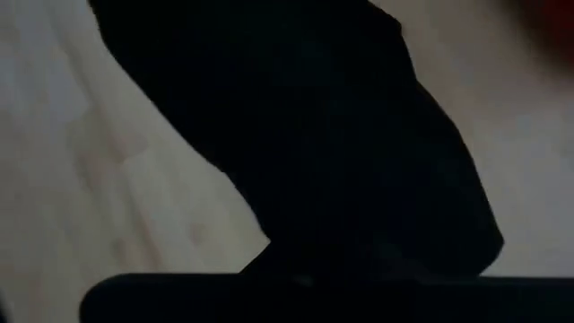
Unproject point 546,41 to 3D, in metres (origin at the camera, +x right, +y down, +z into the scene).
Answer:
(0.269, -0.126, 0.298)

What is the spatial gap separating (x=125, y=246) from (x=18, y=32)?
309 millimetres

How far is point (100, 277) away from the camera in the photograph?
12.93 inches

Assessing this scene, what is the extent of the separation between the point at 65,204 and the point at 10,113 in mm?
139

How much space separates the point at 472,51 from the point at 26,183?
0.535 meters

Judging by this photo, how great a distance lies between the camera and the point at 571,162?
28.5 cm

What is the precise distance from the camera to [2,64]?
367 millimetres

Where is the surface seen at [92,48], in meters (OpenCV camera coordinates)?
(-0.241, -0.141, 0.356)

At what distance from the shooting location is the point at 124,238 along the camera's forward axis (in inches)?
12.99

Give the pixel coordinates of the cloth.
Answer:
(313, 135)

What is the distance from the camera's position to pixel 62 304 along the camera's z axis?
0.330 m

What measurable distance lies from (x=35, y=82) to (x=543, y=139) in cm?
58.5

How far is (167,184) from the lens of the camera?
33.1 cm

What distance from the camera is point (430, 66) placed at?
0.309 m

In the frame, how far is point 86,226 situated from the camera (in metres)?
0.336
